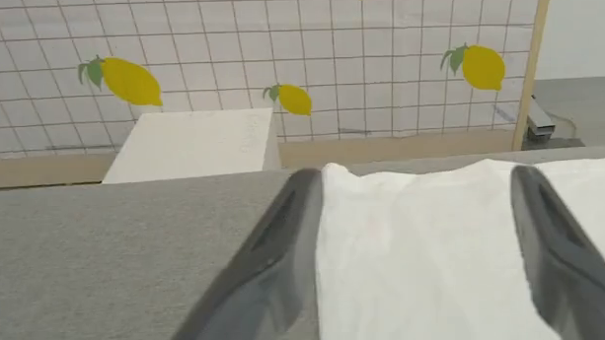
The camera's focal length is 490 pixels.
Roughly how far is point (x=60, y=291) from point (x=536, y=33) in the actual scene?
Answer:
about 776 mm
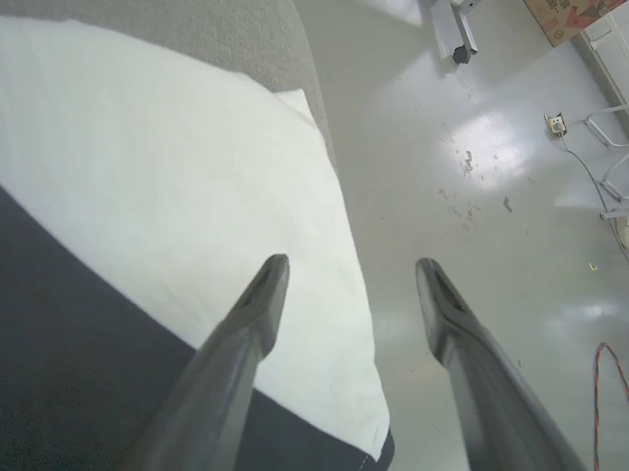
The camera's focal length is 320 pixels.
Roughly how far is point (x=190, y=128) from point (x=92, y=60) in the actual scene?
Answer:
about 53 mm
